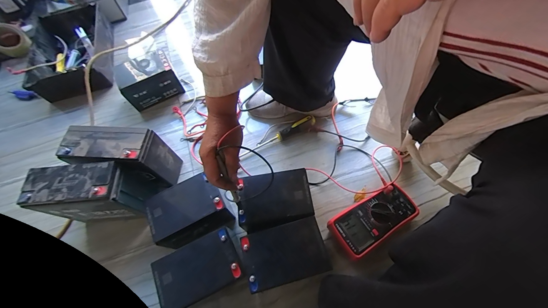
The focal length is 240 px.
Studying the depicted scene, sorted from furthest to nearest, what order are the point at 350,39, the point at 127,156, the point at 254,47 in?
the point at 127,156 → the point at 350,39 → the point at 254,47

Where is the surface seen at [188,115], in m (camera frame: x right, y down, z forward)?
(-0.262, -0.117, 0.747)

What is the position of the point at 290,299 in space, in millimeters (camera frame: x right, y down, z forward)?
(35, 305, 513)

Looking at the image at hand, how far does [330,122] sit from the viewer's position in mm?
685

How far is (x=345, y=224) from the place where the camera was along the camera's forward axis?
52.6 centimetres

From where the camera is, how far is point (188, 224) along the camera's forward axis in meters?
0.489

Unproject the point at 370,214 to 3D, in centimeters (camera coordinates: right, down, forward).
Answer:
(21.0, 13.2, 53.1)

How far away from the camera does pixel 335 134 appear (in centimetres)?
66.9

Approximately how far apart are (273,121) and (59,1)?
1.007 m

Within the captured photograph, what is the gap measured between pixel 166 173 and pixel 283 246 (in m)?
0.332

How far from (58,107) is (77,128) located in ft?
1.301

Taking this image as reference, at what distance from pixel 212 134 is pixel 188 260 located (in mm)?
253

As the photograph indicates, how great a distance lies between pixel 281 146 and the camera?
2.216 feet

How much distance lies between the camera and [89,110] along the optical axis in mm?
763

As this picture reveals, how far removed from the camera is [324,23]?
0.384 meters

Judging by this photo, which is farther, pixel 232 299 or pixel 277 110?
pixel 277 110

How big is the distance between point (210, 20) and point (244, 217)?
1.135 feet

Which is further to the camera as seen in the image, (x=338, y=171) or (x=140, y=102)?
(x=140, y=102)

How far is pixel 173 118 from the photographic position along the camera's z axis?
756 mm

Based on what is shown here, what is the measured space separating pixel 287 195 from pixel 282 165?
0.516ft

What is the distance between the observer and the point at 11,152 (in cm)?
73.1

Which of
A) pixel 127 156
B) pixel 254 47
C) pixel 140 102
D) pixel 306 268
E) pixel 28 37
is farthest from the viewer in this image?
pixel 28 37

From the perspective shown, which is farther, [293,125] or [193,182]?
[293,125]
